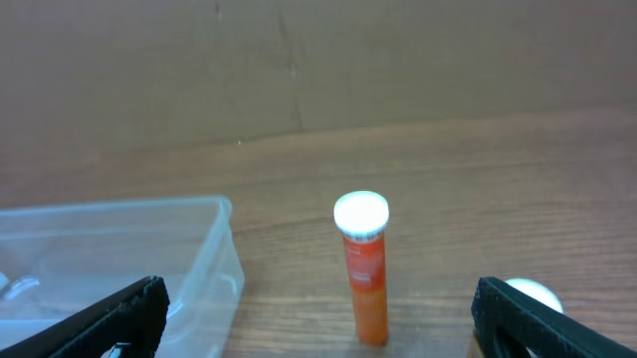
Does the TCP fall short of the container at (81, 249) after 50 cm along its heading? no
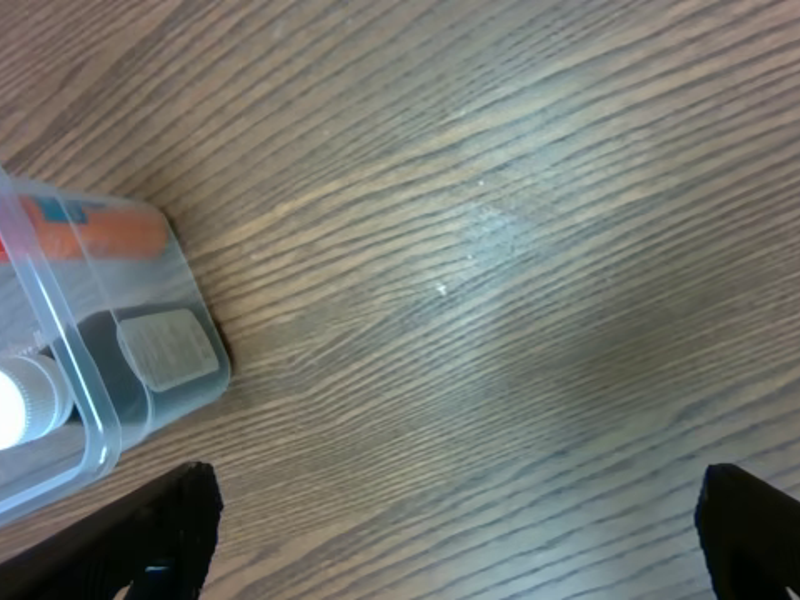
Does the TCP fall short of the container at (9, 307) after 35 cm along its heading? no
